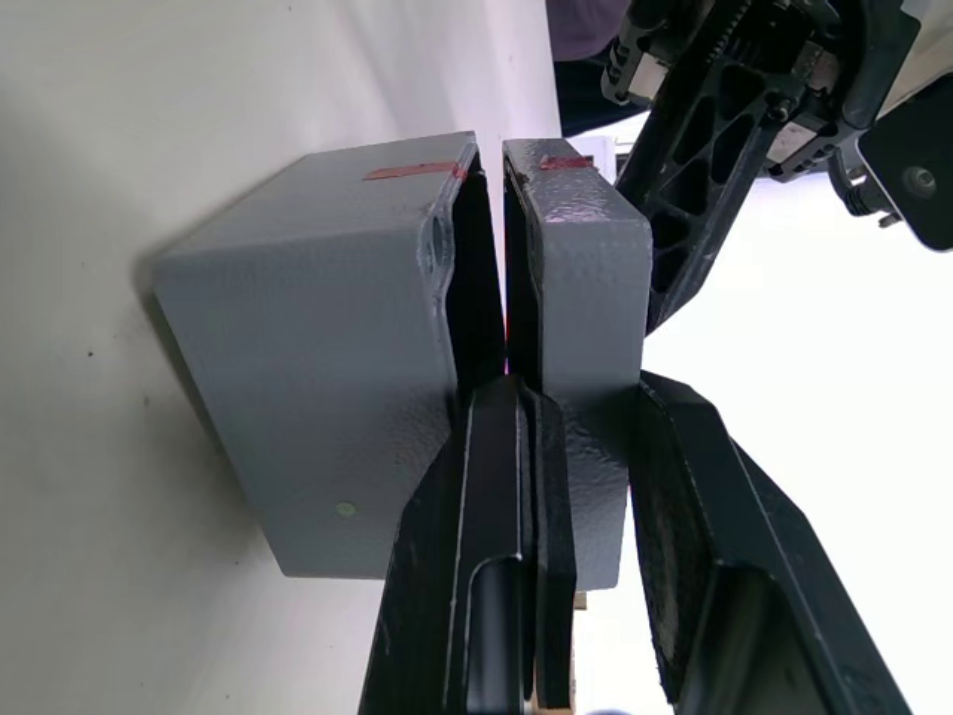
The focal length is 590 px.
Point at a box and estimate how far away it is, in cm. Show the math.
Pixel: (322, 359)
Edge pixels: (174, 338), (453, 361)
Span in the image = √((453 - 174)² + (361 - 338)²) = 280 px
Real span ≈ 4.2 cm
Depth = focal length × real span / span in the image = 590 × 4.2 / 280 = 8.8 cm
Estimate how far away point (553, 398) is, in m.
0.087
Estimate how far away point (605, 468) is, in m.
0.094
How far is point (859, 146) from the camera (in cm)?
15.4
